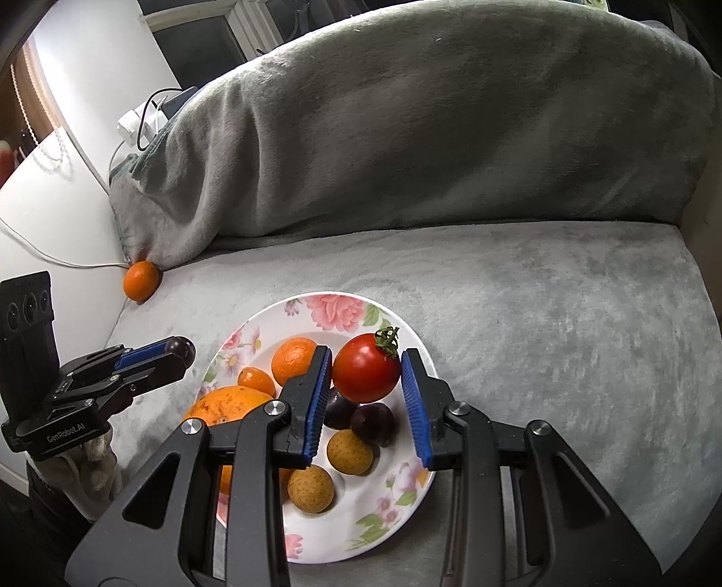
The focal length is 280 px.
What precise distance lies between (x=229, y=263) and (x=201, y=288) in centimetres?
5.1

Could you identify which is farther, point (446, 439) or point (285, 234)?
point (285, 234)

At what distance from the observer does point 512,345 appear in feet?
0.513

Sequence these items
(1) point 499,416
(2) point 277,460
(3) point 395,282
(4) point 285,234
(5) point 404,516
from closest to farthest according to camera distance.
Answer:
1. (2) point 277,460
2. (5) point 404,516
3. (1) point 499,416
4. (3) point 395,282
5. (4) point 285,234

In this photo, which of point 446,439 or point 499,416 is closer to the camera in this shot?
point 446,439

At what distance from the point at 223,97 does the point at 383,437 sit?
0.961 ft

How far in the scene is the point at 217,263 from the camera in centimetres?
34.0

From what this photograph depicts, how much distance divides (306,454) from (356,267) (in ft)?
0.631

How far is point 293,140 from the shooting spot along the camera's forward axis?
0.669 ft

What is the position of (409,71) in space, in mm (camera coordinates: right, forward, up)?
(31, 147, 146)

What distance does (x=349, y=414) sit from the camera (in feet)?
0.480

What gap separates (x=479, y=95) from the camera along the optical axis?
0.483 ft

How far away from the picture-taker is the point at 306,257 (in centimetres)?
28.0

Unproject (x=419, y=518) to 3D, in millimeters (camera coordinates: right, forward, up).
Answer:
(30, 108, -125)

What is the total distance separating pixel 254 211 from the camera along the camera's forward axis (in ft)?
0.941

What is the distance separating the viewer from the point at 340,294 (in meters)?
0.189

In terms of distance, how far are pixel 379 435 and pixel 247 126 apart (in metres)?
0.255

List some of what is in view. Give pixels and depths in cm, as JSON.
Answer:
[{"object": "red tomato", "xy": [367, 375], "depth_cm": 11.2}, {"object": "loose orange", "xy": [141, 280], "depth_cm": 35.3}, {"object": "blanket-covered backrest", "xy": [429, 135], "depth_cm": 18.3}, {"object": "grey plush sofa seat", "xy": [541, 325], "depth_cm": 15.5}, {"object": "plate", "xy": [406, 478], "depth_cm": 10.9}]
